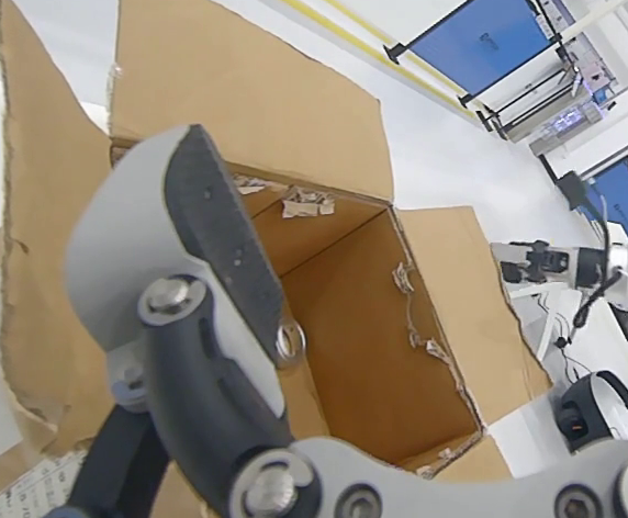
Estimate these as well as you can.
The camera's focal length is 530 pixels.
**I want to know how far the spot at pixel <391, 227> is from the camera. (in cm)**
Somewhere near 54 cm.

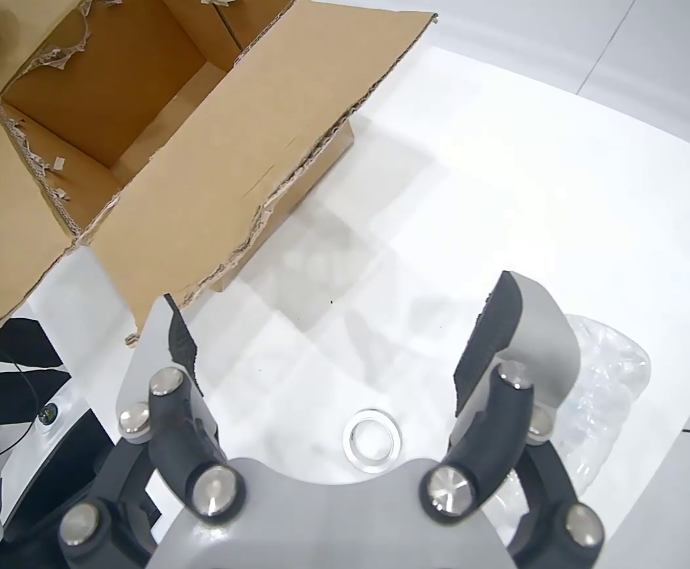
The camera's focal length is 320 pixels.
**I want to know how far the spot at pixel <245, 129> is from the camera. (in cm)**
Somewhere near 19 cm.

